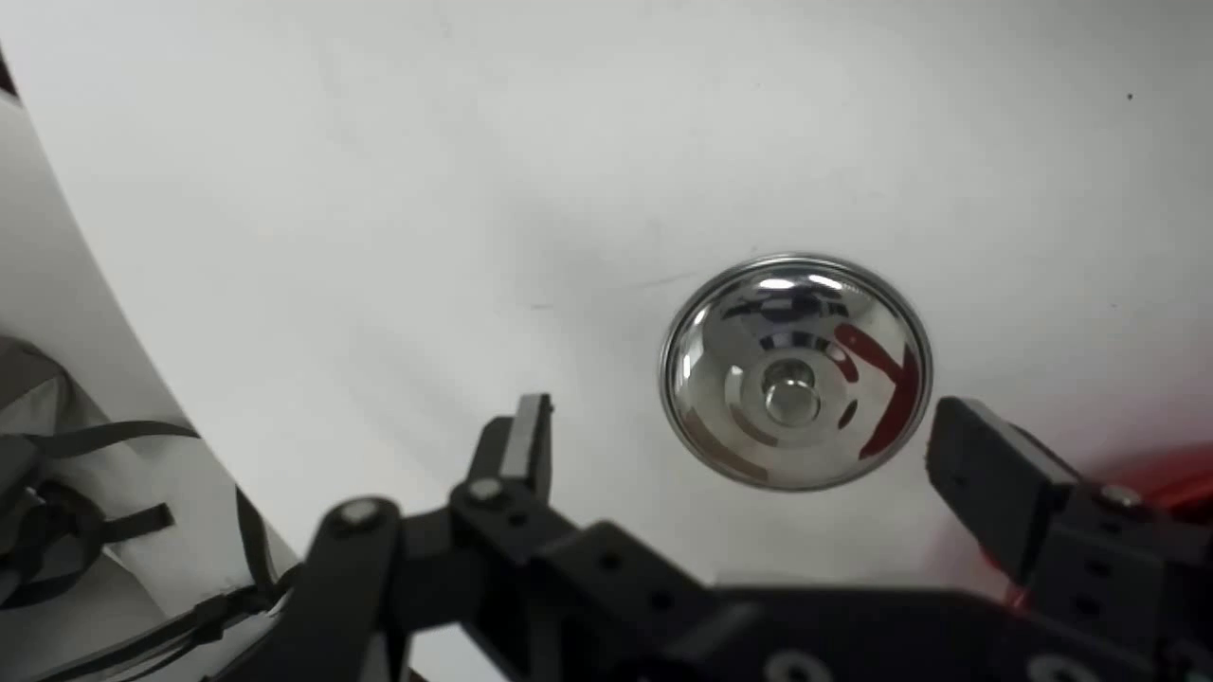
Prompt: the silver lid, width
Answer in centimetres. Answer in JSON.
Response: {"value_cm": 9.3}

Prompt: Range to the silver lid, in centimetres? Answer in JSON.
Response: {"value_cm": 24.1}

